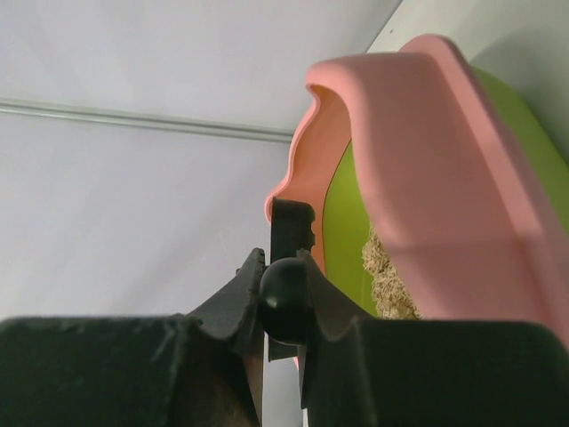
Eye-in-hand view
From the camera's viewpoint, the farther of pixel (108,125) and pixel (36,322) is pixel (108,125).
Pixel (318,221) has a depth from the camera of 17.1 inches.
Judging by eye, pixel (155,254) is 32.1 inches from the camera.
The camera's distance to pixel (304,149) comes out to 13.6 inches.
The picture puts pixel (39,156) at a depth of 31.5 inches.
